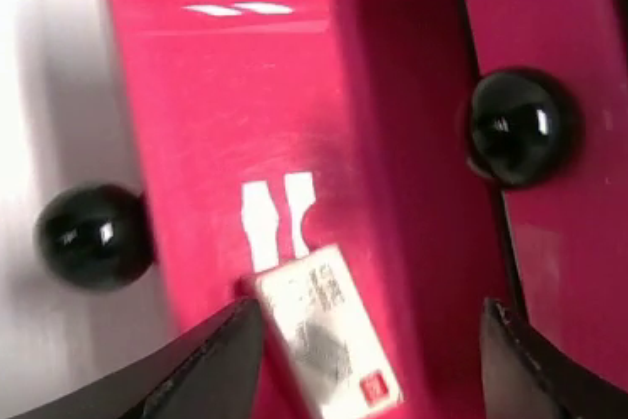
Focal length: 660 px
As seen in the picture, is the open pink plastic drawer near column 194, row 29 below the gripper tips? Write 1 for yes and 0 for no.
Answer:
0
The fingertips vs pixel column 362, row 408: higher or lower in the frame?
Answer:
higher
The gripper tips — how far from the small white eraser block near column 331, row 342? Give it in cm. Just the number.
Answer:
5.3
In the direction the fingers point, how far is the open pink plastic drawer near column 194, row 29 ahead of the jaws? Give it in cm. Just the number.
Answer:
10.2
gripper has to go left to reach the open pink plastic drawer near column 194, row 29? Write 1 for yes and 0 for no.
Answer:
1
